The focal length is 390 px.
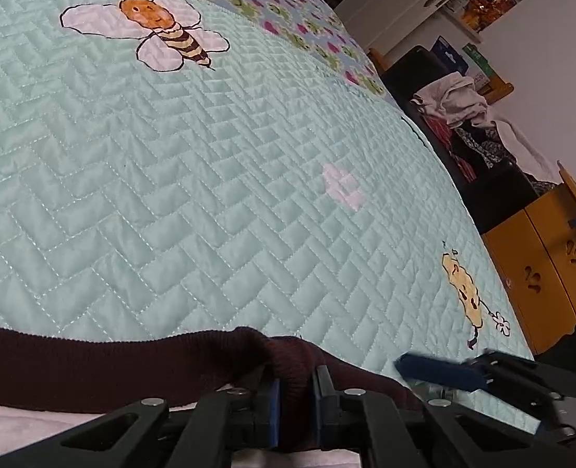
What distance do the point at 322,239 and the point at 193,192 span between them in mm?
97

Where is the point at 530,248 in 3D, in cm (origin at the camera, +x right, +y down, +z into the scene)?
(73.0, 2.3, 101.8)

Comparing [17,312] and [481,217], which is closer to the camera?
[17,312]

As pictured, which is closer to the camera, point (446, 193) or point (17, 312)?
point (17, 312)

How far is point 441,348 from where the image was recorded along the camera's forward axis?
11.48 inches

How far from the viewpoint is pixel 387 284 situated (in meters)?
0.291

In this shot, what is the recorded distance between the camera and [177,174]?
8.45 inches

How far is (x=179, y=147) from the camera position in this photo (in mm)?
229

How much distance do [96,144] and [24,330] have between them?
0.110 metres

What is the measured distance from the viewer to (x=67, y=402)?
0.355 feet

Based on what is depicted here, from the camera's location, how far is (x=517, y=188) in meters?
1.027

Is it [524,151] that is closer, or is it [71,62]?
[71,62]

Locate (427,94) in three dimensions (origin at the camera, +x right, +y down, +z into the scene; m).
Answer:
(0.557, -0.584, 1.454)

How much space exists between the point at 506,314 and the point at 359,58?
58.0 cm

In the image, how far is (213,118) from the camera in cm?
27.1

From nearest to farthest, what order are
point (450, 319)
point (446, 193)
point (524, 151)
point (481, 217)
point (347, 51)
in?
point (450, 319) < point (446, 193) < point (347, 51) < point (481, 217) < point (524, 151)

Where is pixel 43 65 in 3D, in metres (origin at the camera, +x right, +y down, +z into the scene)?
(-0.151, -0.110, 0.192)

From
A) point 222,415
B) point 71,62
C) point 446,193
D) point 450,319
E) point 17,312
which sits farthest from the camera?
point 446,193

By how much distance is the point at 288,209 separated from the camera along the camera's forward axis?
0.867 feet

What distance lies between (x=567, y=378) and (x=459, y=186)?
1021 mm

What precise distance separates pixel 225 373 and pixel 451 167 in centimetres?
125.7

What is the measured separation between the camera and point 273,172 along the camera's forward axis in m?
0.280

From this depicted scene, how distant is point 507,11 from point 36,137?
2465mm
